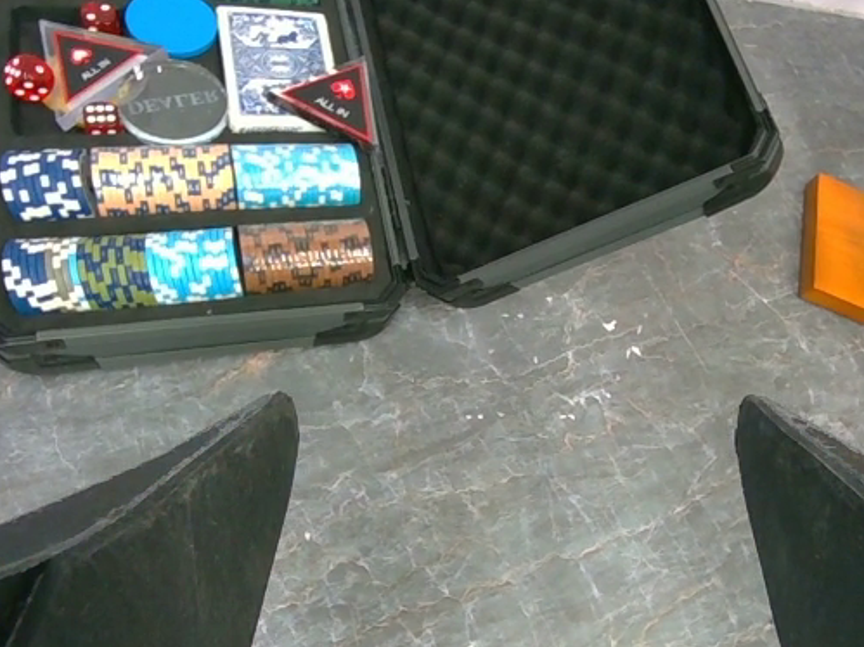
Q: How far must I translate sideways so my jaws align with the black case at (575,130), in inches?
A: Right: 1.2 in.
Q: How far to go forward till I'm level with the black case at (575,130), in inches?
A: 11.0 in.
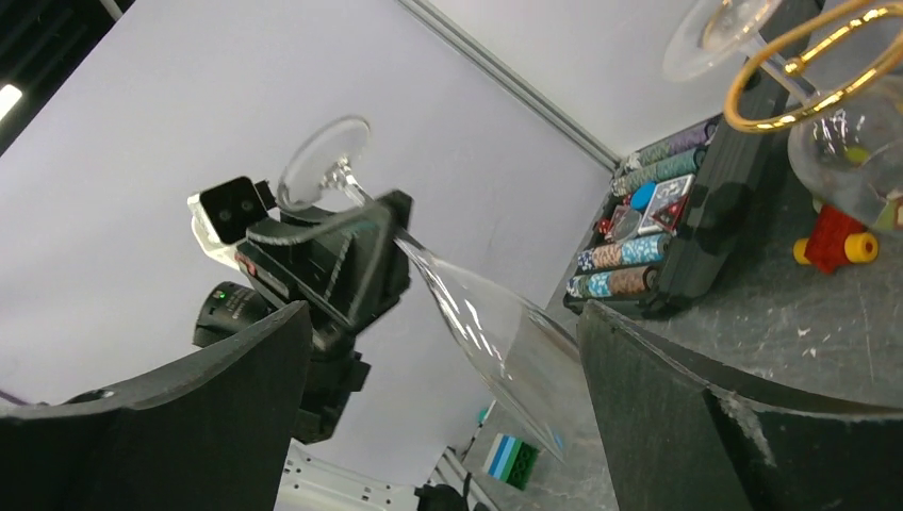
Q: How far must I translate sideways so my jaws align with the black case at (728,175), in inches?
A: Right: 9.7 in.
Q: How far to go forward till I'm level with the black case at (728,175), in inches?
A: 9.0 in.
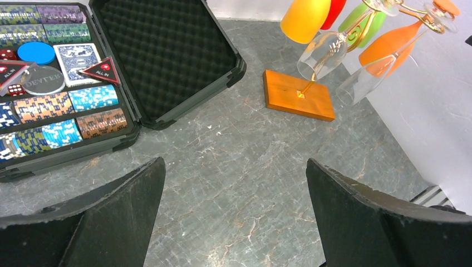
Q: How far must I translate sideways so my jaws align with the black case at (162,38), in inches?
A: Left: 5.7 in.
Q: How far to go forward till I'm level with the black case at (162,38), in inches?
A: 14.0 in.
